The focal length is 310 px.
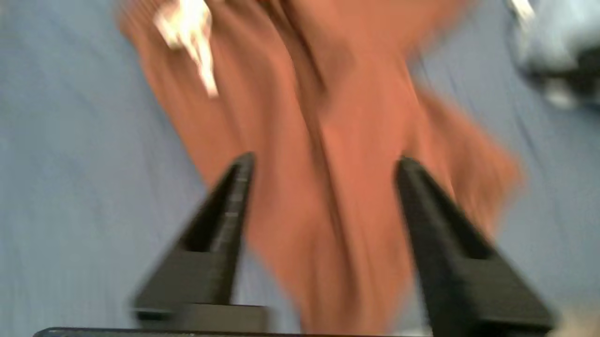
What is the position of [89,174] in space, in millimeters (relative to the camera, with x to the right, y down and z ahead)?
(-187, 2, 266)

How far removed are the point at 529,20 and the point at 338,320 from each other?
17.23 inches

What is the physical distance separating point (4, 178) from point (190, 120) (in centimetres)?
15.8

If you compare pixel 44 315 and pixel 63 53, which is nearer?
pixel 44 315

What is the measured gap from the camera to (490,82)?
1.224 feet

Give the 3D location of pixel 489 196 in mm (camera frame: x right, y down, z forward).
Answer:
(191, 26, 311)

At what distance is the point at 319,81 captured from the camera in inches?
11.99

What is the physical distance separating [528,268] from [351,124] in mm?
243

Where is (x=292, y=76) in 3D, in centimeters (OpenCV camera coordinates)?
(-0.9, -9.0, 28.7)

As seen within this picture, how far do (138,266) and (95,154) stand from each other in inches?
4.26

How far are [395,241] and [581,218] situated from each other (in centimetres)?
23.6

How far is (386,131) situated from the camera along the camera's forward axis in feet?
0.989

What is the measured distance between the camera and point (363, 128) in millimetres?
295

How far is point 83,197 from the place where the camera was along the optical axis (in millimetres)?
260

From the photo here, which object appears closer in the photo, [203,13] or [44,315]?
[44,315]

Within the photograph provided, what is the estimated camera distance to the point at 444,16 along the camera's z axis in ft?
1.195

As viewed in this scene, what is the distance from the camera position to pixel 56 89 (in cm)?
28.0

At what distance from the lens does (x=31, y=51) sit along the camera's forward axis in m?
0.286

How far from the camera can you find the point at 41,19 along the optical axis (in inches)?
11.57

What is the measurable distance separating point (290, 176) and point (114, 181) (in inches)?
6.11
